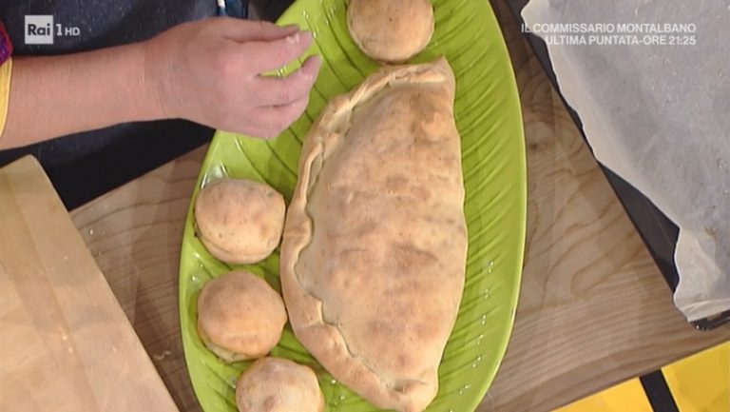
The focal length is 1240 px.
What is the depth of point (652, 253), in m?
1.07
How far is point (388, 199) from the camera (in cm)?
104.9
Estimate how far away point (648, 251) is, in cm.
109.0
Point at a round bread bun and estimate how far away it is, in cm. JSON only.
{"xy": [240, 316], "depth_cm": 102.6}
